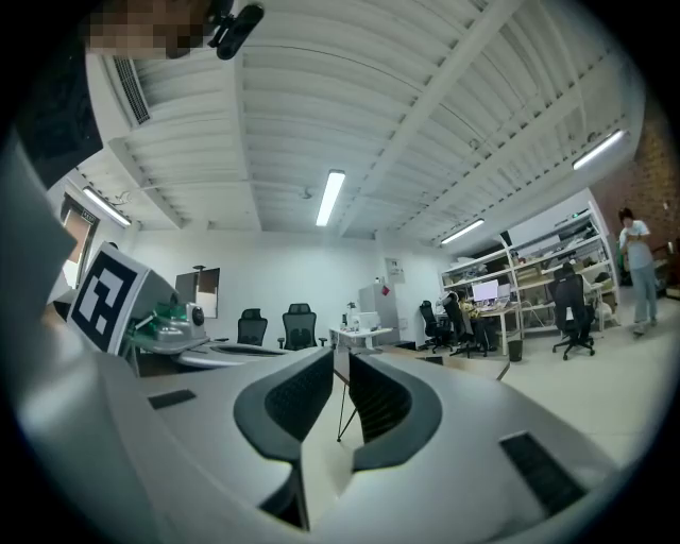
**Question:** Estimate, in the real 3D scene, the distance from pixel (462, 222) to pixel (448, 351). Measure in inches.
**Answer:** Approximately 114.2 in.

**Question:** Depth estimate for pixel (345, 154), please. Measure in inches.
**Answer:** About 64.7 in.

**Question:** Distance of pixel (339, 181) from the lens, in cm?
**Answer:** That's 158.7 cm.

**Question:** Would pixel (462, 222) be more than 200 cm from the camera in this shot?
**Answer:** yes

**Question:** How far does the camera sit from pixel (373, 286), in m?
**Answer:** 2.611 m.

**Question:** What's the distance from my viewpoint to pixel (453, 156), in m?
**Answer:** Pixel (453, 156) sits about 1.582 m away.

